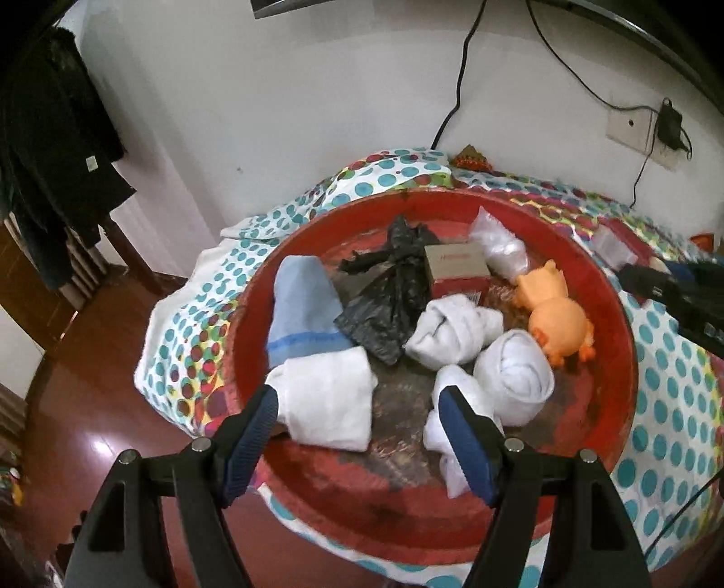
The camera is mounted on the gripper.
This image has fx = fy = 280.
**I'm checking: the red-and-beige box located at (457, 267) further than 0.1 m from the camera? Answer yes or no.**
Yes

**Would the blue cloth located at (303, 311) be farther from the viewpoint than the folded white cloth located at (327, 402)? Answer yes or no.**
Yes

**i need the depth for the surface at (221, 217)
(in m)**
0.713 m

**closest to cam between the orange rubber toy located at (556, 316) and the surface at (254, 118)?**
The orange rubber toy located at (556, 316)

